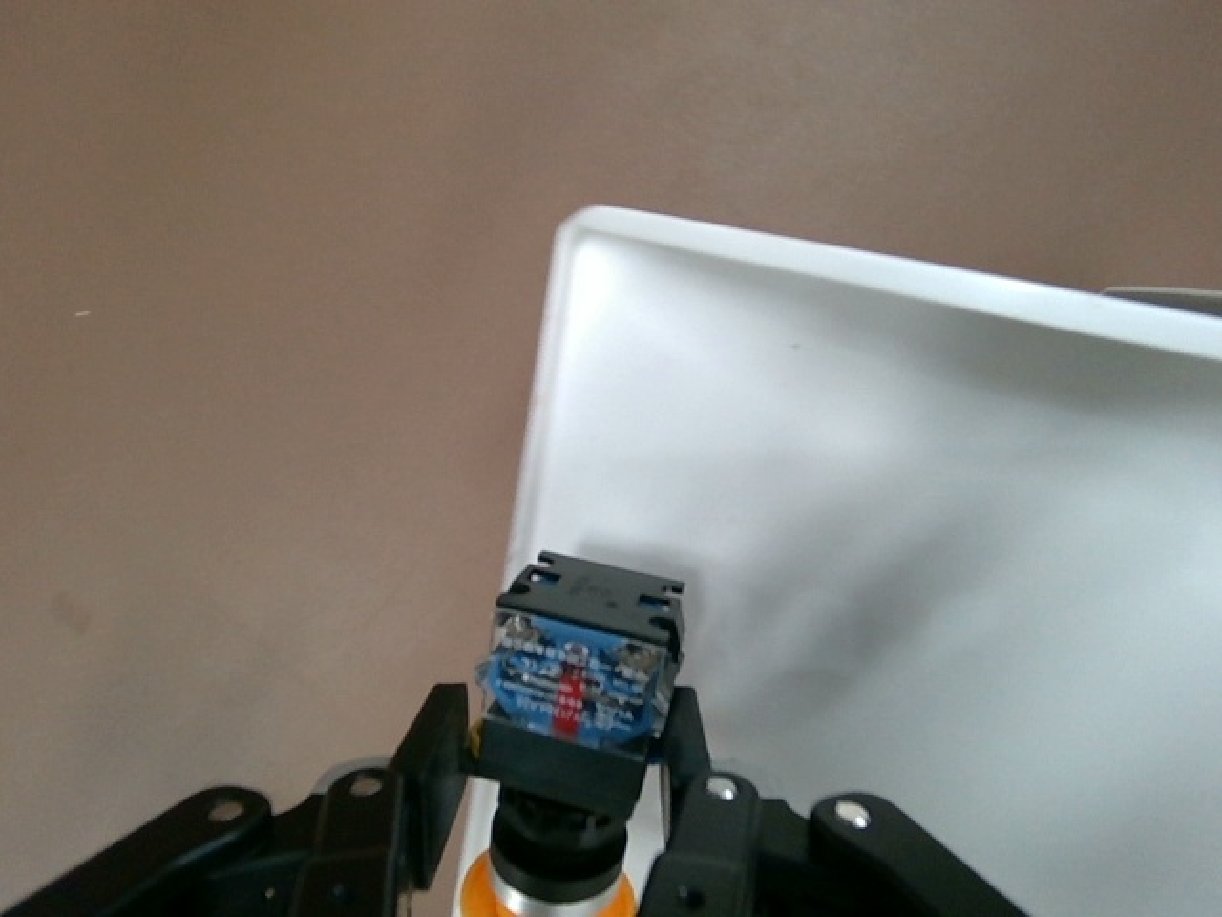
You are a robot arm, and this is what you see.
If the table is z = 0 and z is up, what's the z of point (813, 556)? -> around 0.217 metres
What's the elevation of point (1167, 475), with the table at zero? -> around 0.226 metres
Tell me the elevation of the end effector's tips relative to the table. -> around 0.244 metres
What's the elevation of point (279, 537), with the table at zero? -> around 0.000 metres
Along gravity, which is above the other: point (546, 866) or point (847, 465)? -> point (546, 866)
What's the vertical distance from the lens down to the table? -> around 0.380 metres
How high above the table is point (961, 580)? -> around 0.220 metres
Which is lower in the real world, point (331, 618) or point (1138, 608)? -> point (331, 618)
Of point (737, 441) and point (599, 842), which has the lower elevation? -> point (737, 441)
